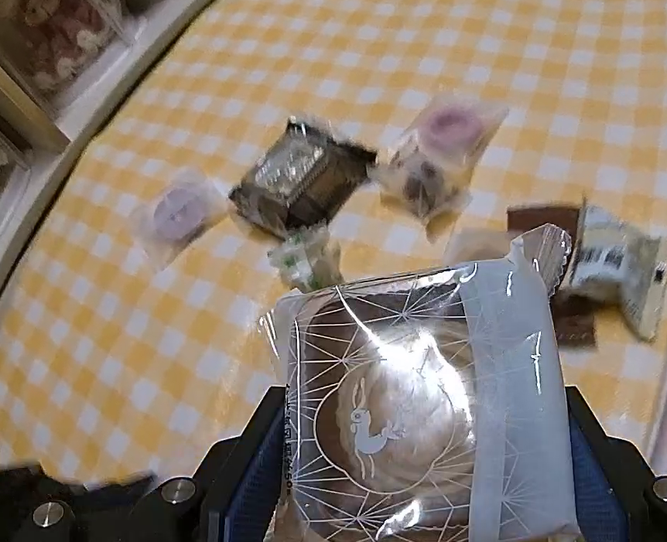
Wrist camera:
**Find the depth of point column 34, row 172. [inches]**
Point column 34, row 172 sits 19.9 in from the camera.

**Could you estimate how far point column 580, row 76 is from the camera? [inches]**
As far as I can tell, point column 580, row 76 is 11.5 in from the camera.

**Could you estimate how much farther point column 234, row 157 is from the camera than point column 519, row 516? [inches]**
The distance from the camera to point column 234, row 157 minus the distance to point column 519, row 516 comes out to 11.2 in.

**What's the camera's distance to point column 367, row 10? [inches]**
The estimated depth of point column 367, row 10 from the camera is 16.1 in.

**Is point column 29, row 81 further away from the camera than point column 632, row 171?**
yep

